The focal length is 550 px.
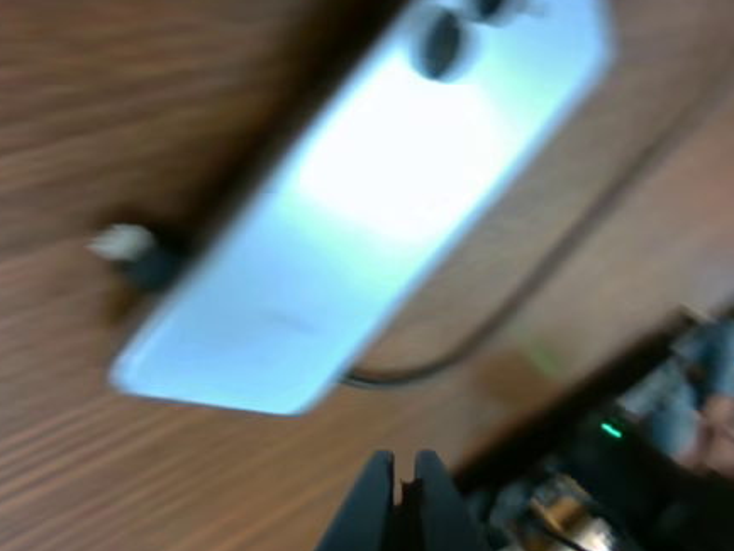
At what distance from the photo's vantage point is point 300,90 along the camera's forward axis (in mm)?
117

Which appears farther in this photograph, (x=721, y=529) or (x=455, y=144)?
(x=721, y=529)

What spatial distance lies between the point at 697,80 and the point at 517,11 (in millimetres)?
133

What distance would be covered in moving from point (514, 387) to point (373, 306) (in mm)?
183

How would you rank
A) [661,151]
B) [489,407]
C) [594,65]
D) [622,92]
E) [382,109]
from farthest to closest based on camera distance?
[489,407] → [661,151] → [622,92] → [594,65] → [382,109]

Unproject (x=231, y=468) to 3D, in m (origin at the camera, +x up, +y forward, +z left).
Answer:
(-0.067, 0.193, 0.047)

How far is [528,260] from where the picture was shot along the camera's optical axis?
224mm

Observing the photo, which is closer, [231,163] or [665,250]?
[231,163]

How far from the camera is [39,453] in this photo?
5.50 inches

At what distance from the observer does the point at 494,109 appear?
137 millimetres

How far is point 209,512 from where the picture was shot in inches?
8.05

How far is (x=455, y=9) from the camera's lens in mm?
112

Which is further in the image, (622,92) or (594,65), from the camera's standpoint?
(622,92)

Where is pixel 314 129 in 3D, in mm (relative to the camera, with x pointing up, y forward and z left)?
(30, 113, 10)

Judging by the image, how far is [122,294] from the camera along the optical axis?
4.89 inches

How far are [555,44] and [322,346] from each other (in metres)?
0.10

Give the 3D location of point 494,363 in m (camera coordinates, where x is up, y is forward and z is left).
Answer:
(-0.044, 0.272, -0.064)

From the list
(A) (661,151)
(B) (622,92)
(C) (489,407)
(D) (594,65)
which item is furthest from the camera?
(C) (489,407)

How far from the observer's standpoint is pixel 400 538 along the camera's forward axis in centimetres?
6.9

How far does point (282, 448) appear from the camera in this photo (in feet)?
0.68

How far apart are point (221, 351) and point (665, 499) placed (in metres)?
0.34

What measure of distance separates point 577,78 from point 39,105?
12.8 centimetres

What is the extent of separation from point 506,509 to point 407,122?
0.33m
